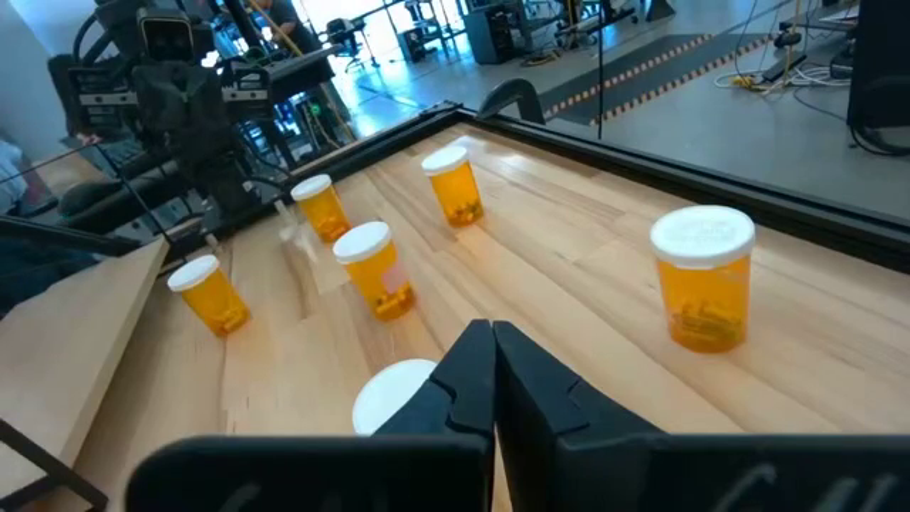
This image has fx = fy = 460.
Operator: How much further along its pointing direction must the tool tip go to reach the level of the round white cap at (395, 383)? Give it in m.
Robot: Something like 0.076 metres.
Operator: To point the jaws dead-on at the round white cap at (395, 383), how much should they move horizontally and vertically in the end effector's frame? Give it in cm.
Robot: You'd move 3.6 centimetres left and 6.8 centimetres down.
